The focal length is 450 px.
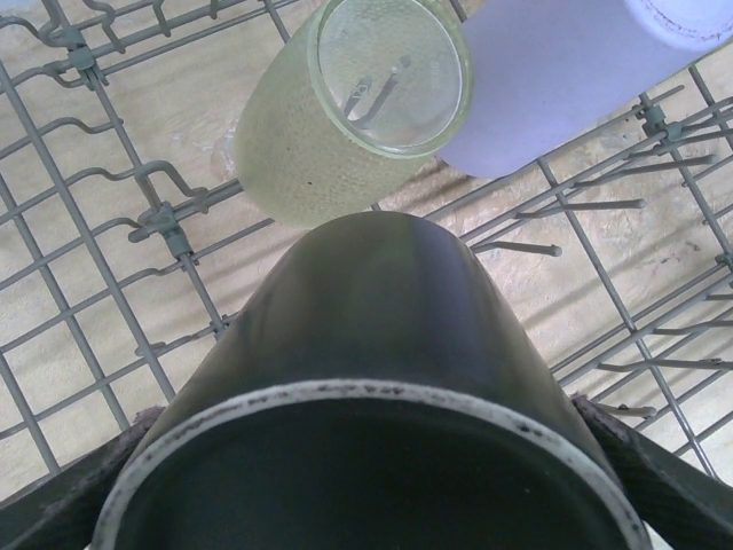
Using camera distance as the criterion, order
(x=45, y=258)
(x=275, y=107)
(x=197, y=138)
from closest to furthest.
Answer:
(x=275, y=107) < (x=45, y=258) < (x=197, y=138)

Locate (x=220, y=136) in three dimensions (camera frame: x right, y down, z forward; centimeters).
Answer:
(-9.2, -8.7, 28.8)

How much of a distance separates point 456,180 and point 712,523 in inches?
10.36

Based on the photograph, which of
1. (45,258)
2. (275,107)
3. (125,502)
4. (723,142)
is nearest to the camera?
(125,502)

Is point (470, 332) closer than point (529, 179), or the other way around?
point (470, 332)

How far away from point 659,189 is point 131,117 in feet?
1.220

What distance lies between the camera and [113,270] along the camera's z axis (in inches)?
10.67

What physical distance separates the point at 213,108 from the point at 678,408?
1.158 ft

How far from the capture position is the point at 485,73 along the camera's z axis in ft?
0.650

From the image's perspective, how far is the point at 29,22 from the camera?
0.259 m

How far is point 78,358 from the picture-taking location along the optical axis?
263mm

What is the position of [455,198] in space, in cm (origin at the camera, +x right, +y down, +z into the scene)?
(6.4, -5.0, 30.5)

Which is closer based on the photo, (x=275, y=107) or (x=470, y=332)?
(x=470, y=332)

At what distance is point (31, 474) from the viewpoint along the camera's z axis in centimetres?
25.2

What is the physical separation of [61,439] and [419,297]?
0.885 feet

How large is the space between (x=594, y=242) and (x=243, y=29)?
0.934ft

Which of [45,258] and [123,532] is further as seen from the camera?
[45,258]

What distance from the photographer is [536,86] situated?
0.182m

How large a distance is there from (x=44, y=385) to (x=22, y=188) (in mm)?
120

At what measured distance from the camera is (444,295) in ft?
0.281

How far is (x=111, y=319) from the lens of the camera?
26.7 centimetres

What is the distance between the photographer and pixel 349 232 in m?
0.114

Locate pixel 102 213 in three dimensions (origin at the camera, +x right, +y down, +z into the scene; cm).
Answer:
(-16.0, -3.6, 27.4)
